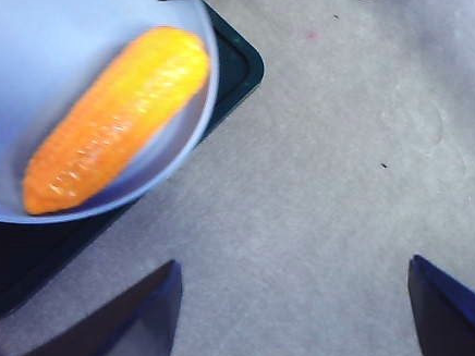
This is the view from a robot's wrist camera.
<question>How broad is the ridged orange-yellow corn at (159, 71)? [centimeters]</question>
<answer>About 4.4 centimeters across.</answer>
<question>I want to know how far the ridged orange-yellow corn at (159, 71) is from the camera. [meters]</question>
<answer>The camera is 0.296 meters from the ridged orange-yellow corn at (159, 71).</answer>
